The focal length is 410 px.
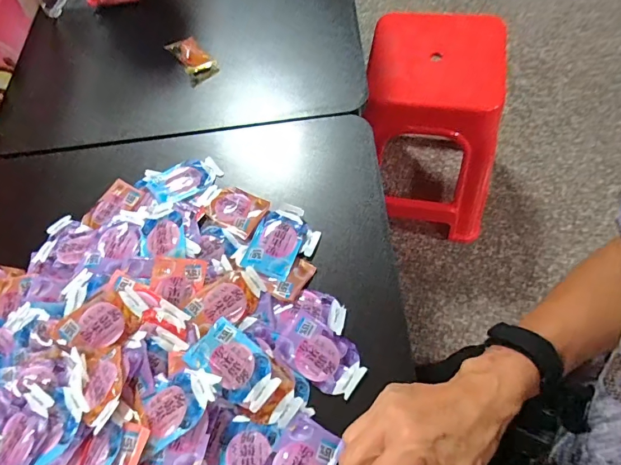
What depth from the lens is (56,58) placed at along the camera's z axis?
0.631 metres

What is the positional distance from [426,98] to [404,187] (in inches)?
17.56

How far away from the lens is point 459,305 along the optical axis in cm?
110.9

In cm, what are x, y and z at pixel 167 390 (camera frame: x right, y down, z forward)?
(-11.5, 12.8, 33.2)

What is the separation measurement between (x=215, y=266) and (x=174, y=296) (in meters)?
0.046

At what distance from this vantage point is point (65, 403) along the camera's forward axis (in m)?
0.333

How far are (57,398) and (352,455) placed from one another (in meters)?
0.240

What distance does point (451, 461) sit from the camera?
27.9 centimetres

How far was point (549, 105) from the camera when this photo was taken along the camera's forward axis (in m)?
1.392

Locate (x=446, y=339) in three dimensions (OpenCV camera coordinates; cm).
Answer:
(35.0, 27.6, 106.2)

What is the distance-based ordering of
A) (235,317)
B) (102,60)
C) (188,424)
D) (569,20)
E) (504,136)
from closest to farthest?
(188,424) → (235,317) → (102,60) → (504,136) → (569,20)

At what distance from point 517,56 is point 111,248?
1604 millimetres

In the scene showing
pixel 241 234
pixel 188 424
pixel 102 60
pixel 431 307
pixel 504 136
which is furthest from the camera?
pixel 504 136

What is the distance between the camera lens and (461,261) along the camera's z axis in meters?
1.161

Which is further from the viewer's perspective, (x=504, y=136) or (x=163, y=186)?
(x=504, y=136)

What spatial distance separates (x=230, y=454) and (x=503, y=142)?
4.271ft

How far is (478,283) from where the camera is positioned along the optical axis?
3.711ft

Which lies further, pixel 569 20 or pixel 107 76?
pixel 569 20

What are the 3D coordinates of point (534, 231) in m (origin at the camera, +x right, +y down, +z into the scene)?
(0.638, -0.002, 1.171)

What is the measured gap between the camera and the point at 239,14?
3.670ft

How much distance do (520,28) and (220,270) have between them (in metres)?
1.771

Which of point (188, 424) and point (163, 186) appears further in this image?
point (163, 186)

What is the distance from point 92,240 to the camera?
0.417 metres
